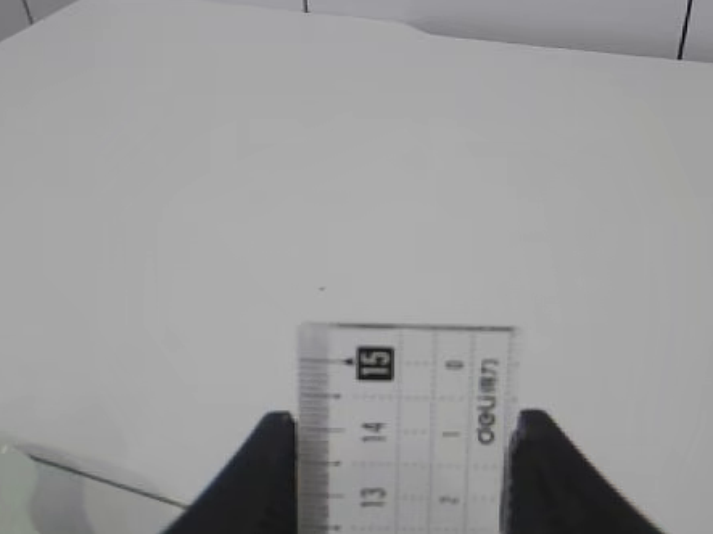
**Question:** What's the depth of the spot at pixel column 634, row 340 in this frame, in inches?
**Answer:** about 17.8 in

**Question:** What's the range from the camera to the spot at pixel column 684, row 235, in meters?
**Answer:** about 0.525 m

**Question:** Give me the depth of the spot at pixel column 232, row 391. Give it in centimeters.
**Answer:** about 45.3 cm

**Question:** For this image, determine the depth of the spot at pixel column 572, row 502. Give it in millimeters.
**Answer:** about 88 mm

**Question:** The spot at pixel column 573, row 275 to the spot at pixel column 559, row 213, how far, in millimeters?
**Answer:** about 72 mm

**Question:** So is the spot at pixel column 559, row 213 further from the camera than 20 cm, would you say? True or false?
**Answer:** true

